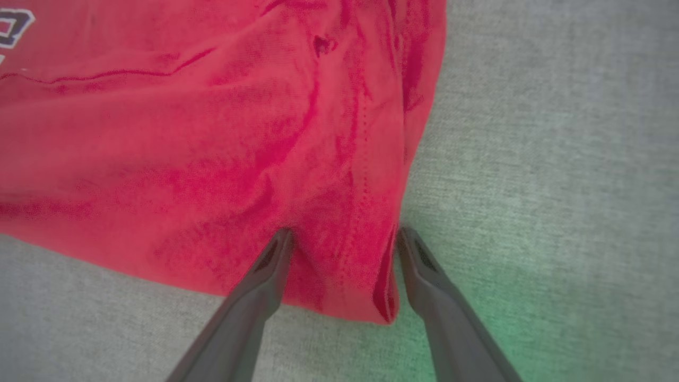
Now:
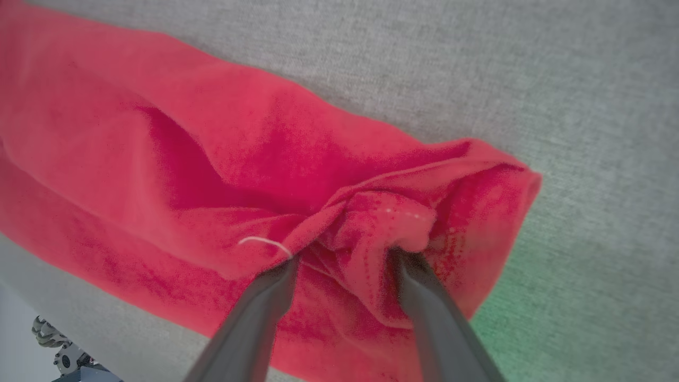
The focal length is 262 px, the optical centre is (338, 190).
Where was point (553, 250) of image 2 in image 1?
[478, 280]
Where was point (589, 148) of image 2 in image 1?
[490, 178]
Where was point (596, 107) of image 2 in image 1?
[490, 140]
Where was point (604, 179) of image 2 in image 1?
[511, 205]
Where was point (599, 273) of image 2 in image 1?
[526, 297]
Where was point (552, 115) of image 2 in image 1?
[452, 152]
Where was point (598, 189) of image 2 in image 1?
[507, 215]
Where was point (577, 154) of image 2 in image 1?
[481, 185]
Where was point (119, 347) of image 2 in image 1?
out of view
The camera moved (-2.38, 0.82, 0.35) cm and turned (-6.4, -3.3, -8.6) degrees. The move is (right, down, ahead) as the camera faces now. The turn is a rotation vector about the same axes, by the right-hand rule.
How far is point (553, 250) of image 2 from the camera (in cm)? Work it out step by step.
In image 1: (478, 280)
Lens distortion: small
Corrected for the turn = (478, 280) rotated by (6.4, 3.3, 8.6) degrees = (479, 271)
Disparity in x = 479 - 553 = -74 px
Pixels from centre = 479 - 338 = 141 px
Depth = (focal length · move right - pixels from centre · move ahead) / disparity = (262 · (-2.38) - 141 · 0.35) / (-74) = (-623.56 - 49.35) / (-74) = -672.91 / (-74) = 9.1 cm
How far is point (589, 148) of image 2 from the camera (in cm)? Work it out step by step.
In image 1: (490, 178)
Lens distortion: too large to triangulate
Depth ≈ 8.5 cm
